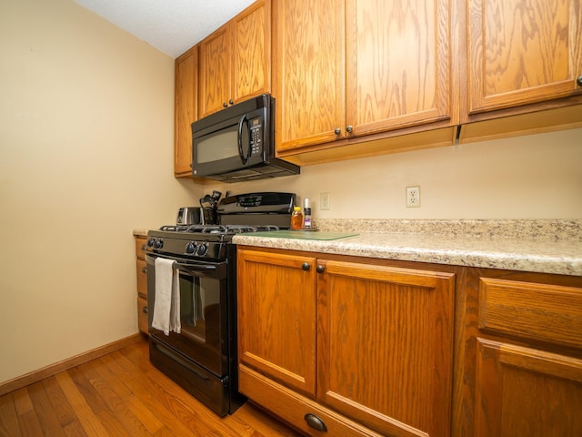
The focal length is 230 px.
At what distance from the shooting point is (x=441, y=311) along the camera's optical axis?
673 millimetres

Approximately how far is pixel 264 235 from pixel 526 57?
3.96 feet

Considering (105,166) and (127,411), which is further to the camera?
(105,166)

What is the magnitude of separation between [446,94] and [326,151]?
2.01ft

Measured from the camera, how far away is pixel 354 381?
0.83 meters

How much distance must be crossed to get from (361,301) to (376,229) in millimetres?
637

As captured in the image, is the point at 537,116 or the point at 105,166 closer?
the point at 537,116

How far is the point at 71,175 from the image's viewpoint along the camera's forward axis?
1522mm

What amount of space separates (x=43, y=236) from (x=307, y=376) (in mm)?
1777

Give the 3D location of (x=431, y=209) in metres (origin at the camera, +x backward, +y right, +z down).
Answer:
(-1.22, 0.76, -0.05)

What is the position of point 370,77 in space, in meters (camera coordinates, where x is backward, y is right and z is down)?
(-1.05, 0.37, -0.65)

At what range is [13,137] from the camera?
4.31 ft

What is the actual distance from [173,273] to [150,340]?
0.64 meters

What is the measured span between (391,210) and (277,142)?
0.79 m

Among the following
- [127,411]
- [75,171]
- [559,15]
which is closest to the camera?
[559,15]

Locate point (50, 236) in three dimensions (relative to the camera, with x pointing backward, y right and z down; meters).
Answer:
(-1.44, -1.54, 0.11)

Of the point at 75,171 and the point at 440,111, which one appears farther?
the point at 75,171

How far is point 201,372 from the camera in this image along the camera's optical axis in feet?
3.86

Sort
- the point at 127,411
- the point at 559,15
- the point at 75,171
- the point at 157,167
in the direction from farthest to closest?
the point at 157,167
the point at 75,171
the point at 127,411
the point at 559,15

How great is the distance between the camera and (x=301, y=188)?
5.47 feet

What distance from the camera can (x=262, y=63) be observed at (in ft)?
4.63

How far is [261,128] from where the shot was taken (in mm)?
1378

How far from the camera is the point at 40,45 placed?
1400mm
